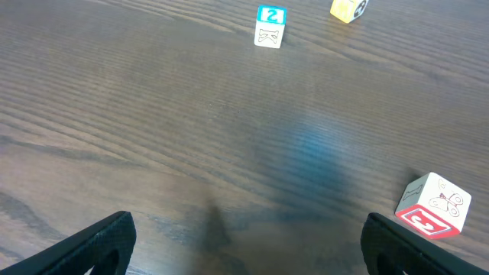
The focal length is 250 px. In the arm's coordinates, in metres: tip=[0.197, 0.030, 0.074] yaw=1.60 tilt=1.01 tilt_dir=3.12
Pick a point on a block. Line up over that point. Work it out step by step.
Block: pixel (432, 209)
Where the gripper would land: (236, 253)
Error right in the picture ≈ 0.128 m
Error up in the picture ≈ 0.023 m
Picture right, in the arm's axes = (cos(yaw), sin(yaw)) = (cos(1.60), sin(1.60)) = (-0.029, 1.000)
Picture up, in the arm's axes = (-sin(yaw), cos(yaw)) = (-1.000, -0.029)
Move = error right * picture right + error up * picture up = 0.128 * (-0.029, 1.000) + 0.023 * (-1.000, -0.029) = (-0.027, 0.127) m
Goal = tip + move = (0.197, 0.030) + (-0.027, 0.127) = (0.170, 0.157) m
Distance to move = sqrt((-0.027)^2 + 0.127^2) = 0.130 m
Lined up before the move (within 0.02 m)? 0.130 >= 0.02, so no
